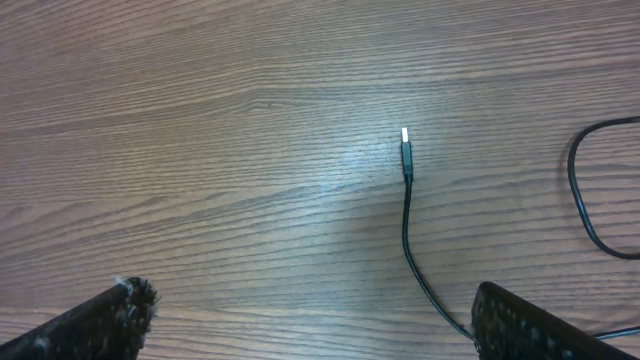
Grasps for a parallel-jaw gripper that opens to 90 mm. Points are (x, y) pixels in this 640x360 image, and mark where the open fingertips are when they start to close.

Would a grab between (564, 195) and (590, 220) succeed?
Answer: No

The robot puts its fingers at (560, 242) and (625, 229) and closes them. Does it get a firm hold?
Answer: Yes

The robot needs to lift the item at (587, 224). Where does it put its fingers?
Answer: [[560, 213], [595, 202]]

